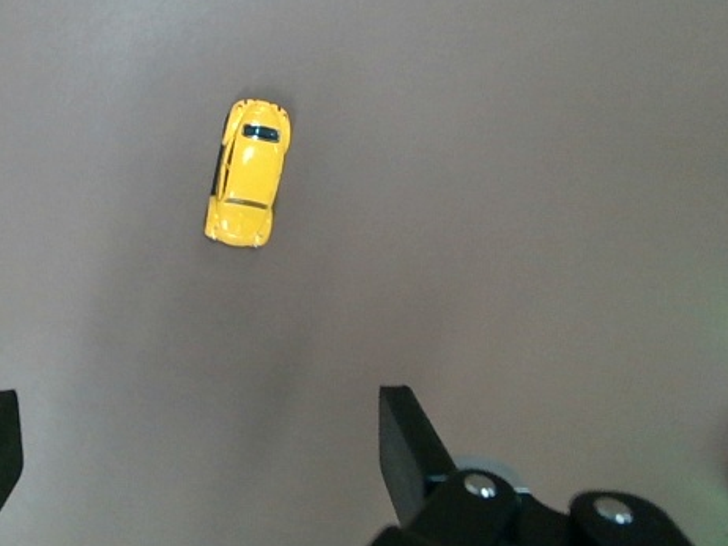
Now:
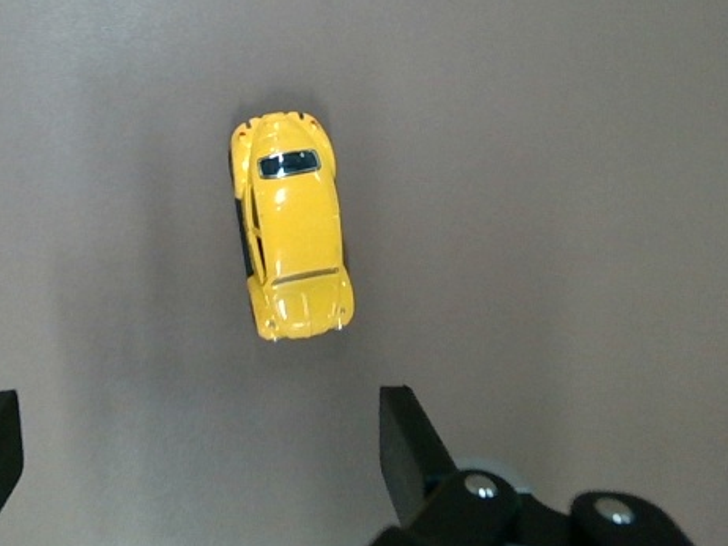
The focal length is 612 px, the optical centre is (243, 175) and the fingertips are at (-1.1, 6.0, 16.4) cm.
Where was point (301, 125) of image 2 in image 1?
[277, 114]
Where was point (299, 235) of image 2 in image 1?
[251, 178]
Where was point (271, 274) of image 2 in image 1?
[226, 195]
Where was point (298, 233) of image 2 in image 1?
[251, 176]
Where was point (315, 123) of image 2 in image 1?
[286, 116]
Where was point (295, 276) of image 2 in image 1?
[240, 200]
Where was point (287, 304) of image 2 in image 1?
[229, 218]
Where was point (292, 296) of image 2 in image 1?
[233, 214]
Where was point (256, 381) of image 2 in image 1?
[193, 267]
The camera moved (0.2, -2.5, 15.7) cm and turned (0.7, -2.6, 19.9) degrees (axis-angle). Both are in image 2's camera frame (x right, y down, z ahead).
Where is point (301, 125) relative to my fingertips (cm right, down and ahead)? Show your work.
Same point in image 1: (277, 114)
Lens distortion: small
Corrected for the turn = (277, 114) rotated by (-0.7, 2.6, -19.9) degrees = (283, 109)
Parallax in x = 283 - 301 = -18 px
Pixels from centre = 283 - 243 = 40 px
Depth = (focal length × move right - pixels from centre × move ahead) / parallax = (612 × 0.2 - 40 × 15.7) / (-18) = (122.4 - 628) / (-18) = -505.6 / (-18) = 28.1 cm
Right of the camera = (x - centre x) × depth / focal length = (301 - 243) × 28.1 / 612 = 2.7 cm
Down from the camera = (y - centre y) × depth / focal length = (125 - 175) × 28.1 / 612 = -2.3 cm
Offset = (right, down, depth) - fingertips = (2.7, -2.3, 28.1) - (-1.1, 6.0, 16.4) = (3.8, -8.3, 11.7) cm
Between the fingers? no
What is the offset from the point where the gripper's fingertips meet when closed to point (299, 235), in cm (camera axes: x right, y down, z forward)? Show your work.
Same point in image 1: (251, 178)
Lens distortion: small
Corrected for the turn = (251, 178) rotated by (-0.7, 2.6, -19.9) degrees = (280, 178)
Parallax in y = 178 - 235 = -57 px
Pixels from centre = 178 - 175 = 3 px
Depth = (focal length × move down - pixels from centre × move ahead) / parallax = (612 × (-2.5) - 3 × 15.7) / (-57) = (-1530 - 47.1) / (-57) = -1577.1 / (-57) = 27.7 cm
Right of the camera = (x - centre x) × depth / focal length = (299 - 243) × 27.7 / 612 = 2.5 cm
Down from the camera = (y - centre y) × depth / focal length = (235 - 175) × 27.7 / 612 = 2.7 cm
Offset = (right, down, depth) - fingertips = (2.5, 2.7, 27.7) - (-1.1, 6.0, 16.4) = (3.6, -3.3, 11.3) cm
Between the fingers? no
